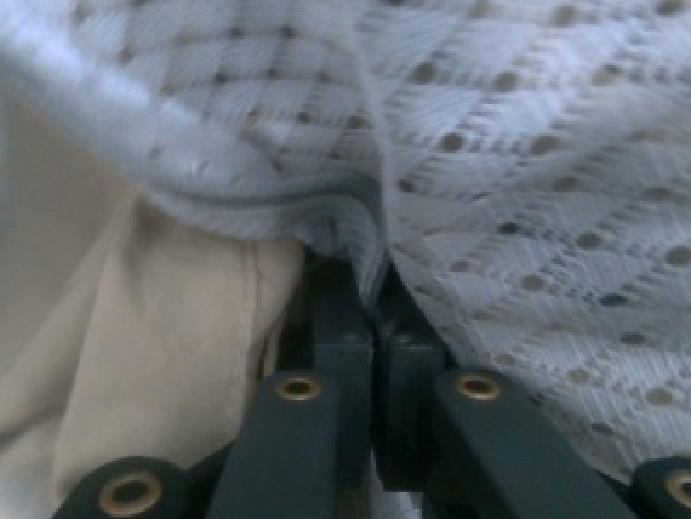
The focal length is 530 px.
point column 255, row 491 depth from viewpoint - 5.2 cm
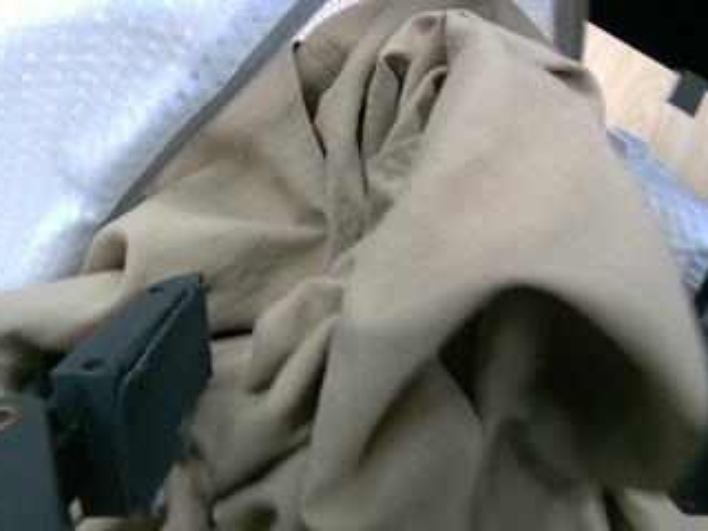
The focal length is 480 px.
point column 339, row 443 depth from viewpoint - 7.4 cm
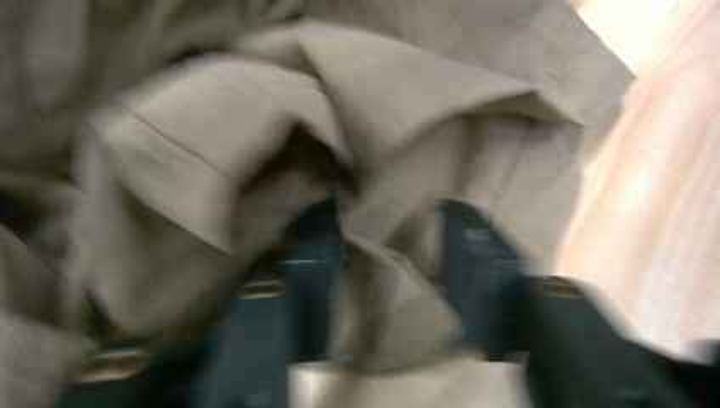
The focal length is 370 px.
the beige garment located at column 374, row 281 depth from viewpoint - 10.1 cm
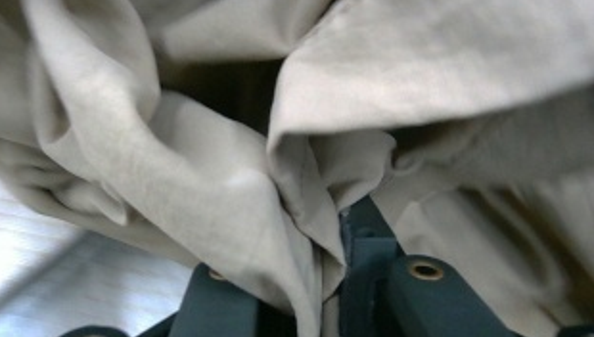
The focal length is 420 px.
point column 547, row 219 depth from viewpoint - 13.4 cm
